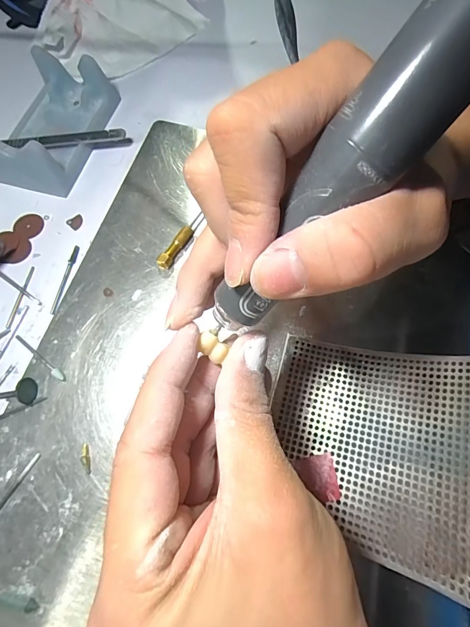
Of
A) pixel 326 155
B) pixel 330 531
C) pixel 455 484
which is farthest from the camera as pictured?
pixel 455 484

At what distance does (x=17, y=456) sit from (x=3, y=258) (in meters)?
0.131

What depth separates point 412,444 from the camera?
179 mm

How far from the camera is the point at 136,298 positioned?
0.798ft

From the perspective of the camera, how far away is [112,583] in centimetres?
10.5

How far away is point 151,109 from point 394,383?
286 mm

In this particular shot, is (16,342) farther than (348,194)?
Yes

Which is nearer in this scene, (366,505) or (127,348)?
(366,505)

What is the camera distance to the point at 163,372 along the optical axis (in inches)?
5.10

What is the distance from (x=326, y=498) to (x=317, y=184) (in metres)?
0.163

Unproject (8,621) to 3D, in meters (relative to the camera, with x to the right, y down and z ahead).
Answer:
(-0.110, 0.148, 0.196)

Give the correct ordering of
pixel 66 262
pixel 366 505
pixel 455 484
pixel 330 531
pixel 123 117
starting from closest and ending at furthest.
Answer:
pixel 330 531, pixel 455 484, pixel 366 505, pixel 66 262, pixel 123 117

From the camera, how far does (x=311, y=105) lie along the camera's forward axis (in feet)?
0.311

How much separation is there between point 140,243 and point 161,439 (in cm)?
17.0

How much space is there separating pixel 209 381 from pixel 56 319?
0.468ft

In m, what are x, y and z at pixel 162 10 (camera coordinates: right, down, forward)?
(-0.070, -0.293, 0.321)

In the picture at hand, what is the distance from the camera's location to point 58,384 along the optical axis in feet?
0.750

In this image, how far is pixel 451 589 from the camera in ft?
0.493

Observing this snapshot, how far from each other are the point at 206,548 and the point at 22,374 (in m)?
0.173

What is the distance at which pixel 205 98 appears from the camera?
0.987 feet

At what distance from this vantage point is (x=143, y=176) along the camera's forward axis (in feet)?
0.902

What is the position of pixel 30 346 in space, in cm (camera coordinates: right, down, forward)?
(-12.9, 1.9, 23.7)

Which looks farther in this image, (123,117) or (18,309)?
(123,117)
